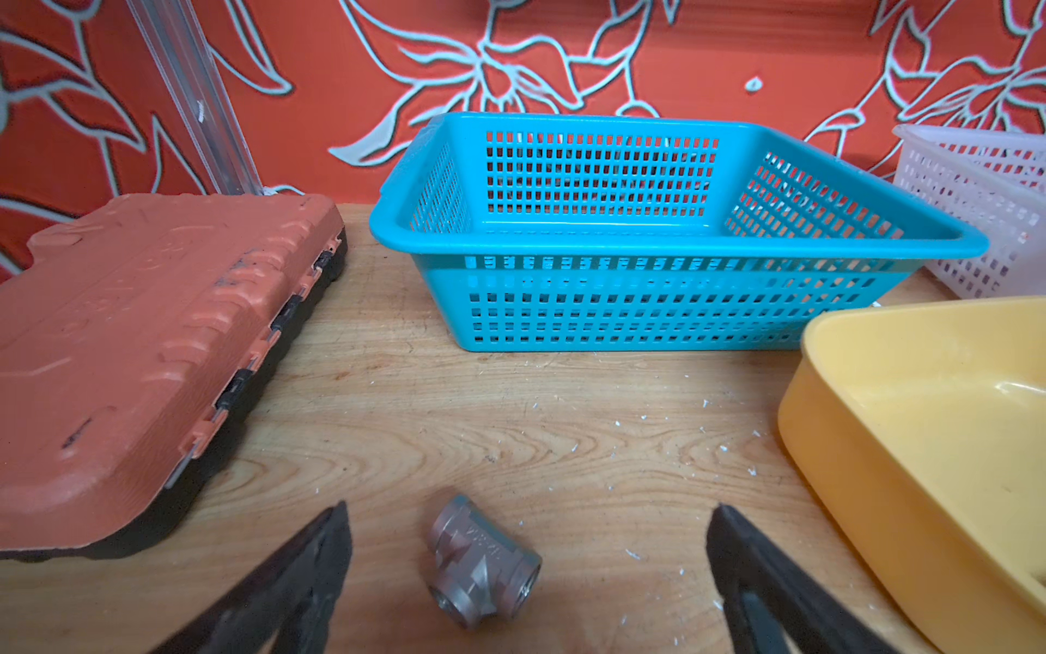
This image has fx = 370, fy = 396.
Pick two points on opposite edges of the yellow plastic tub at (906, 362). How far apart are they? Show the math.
Physical size ~ 15.7 cm
Opposite edges: (911, 304), (911, 622)
Size in pixels = 622 - 304 = 318 px
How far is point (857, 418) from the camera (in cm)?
15.8
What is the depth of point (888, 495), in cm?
15.0
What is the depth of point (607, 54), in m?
0.408
